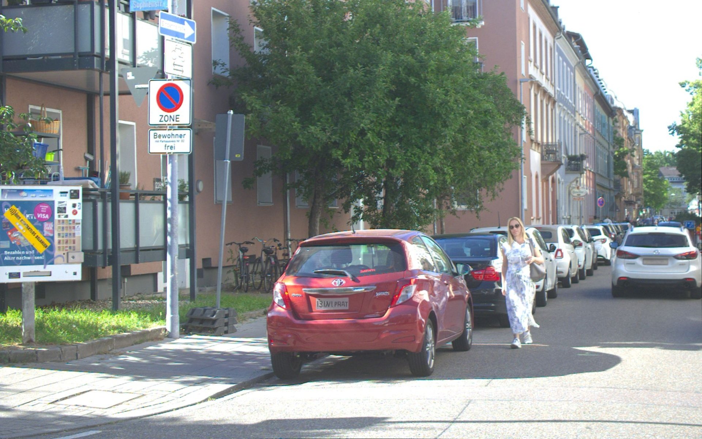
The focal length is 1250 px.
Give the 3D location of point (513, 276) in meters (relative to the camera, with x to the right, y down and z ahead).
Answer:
(2.08, 0.78, 15.85)

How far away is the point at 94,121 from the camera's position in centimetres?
2122

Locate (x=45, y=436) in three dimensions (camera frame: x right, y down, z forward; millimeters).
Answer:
(-2356, 1706, 9733)

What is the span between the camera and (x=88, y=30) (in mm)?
17717

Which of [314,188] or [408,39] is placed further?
[314,188]

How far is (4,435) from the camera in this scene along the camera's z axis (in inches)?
382

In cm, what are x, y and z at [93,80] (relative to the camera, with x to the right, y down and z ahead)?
(-431, -226, 2118)

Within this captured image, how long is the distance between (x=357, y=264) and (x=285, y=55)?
13185 mm

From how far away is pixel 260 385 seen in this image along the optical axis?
12.7 metres

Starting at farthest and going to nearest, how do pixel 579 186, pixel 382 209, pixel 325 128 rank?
pixel 579 186, pixel 382 209, pixel 325 128

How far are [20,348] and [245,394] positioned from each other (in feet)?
9.80

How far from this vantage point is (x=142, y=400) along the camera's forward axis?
11.3 meters

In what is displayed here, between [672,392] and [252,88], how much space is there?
16456mm

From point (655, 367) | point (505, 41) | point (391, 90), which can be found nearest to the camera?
point (655, 367)

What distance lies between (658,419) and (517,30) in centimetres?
4232

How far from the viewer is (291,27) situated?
26.7m

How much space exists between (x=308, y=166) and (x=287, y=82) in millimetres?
3386

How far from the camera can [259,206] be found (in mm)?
29280

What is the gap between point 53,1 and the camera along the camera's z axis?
1771 cm

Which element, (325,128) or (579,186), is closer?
(325,128)

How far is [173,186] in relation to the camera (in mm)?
25087

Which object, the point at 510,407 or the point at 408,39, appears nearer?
the point at 510,407

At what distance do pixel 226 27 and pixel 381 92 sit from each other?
5.05m
